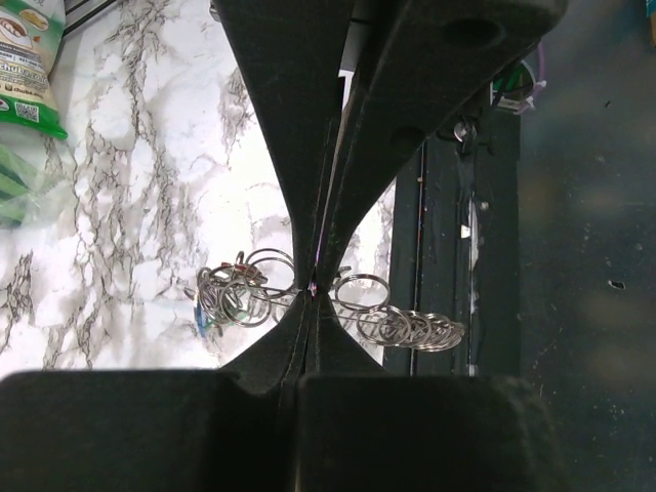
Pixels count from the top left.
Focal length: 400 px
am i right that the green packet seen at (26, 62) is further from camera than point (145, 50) no
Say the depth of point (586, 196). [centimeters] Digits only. 52.4
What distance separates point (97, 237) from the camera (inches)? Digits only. 16.5
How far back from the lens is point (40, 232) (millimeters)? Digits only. 411
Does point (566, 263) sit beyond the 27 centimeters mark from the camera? yes
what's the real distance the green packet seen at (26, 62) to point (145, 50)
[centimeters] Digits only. 13.0
